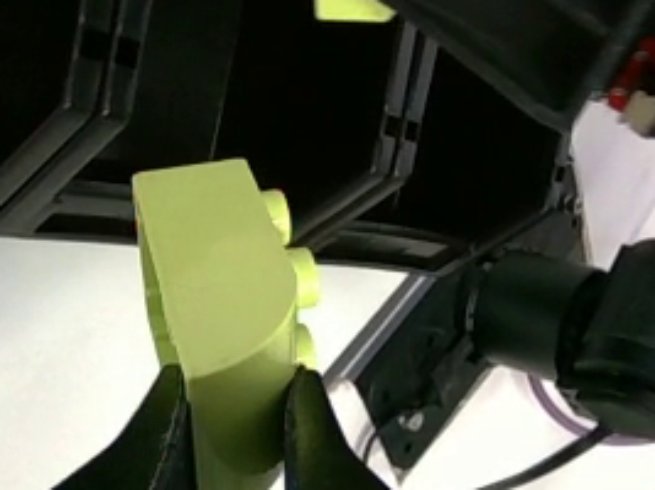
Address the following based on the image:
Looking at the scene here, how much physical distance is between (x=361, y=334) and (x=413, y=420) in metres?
0.061

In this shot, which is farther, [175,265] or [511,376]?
[511,376]

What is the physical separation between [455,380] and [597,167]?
0.176 m

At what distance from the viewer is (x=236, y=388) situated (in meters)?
0.127

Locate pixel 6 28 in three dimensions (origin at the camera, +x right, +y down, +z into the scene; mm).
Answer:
(-83, -56, 246)

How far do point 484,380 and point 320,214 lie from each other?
0.866 feet

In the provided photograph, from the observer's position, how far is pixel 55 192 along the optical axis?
259mm

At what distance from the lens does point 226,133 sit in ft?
1.196

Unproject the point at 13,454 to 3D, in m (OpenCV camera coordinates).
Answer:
(-0.109, 0.073, 0.326)

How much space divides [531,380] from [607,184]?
13.3 centimetres

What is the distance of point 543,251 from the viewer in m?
0.559

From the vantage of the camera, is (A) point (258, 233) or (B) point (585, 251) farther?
(B) point (585, 251)

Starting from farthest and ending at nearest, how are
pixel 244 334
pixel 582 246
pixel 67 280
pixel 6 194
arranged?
1. pixel 582 246
2. pixel 67 280
3. pixel 6 194
4. pixel 244 334

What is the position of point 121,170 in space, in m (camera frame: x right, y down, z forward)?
(-0.071, -0.026, 0.328)

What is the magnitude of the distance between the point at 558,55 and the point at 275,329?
11.5 cm

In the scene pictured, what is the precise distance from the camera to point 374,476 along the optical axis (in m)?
0.100

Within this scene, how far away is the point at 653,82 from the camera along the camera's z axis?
8.24 inches

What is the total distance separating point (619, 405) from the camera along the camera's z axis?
426mm

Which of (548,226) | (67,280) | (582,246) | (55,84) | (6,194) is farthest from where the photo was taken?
(582,246)

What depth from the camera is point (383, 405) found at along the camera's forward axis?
1.549 feet

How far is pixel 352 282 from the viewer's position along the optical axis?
44.8 centimetres
